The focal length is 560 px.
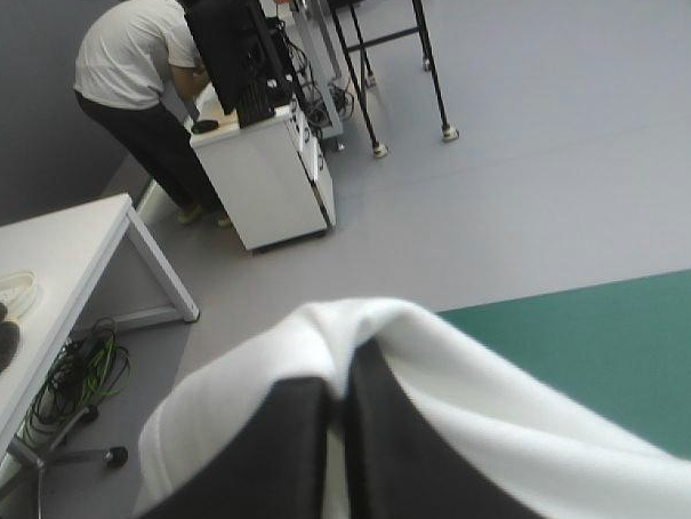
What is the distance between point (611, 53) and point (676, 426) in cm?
297.5

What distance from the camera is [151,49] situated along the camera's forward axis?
220.5 centimetres

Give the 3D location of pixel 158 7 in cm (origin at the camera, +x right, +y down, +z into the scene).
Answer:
(-73.7, -99.4, 218.0)

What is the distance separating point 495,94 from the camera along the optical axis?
314.0 cm

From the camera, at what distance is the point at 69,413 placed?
86.40 inches

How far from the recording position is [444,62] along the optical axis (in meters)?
3.698

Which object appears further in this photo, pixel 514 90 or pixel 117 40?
pixel 514 90

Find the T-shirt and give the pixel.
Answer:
[476,408]

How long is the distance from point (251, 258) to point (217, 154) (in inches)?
22.75

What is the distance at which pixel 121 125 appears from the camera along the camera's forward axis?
2.349m

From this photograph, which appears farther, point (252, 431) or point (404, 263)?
point (404, 263)

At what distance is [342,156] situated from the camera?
10.457 feet

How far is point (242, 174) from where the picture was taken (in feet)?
7.628

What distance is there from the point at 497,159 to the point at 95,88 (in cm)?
178.1

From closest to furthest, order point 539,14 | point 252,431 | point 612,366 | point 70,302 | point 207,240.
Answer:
point 252,431 < point 612,366 < point 70,302 < point 207,240 < point 539,14

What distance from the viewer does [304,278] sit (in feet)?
7.905

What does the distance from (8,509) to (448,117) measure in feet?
8.678

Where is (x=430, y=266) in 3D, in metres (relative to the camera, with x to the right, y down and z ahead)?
(0.330, 0.028, 2.220)
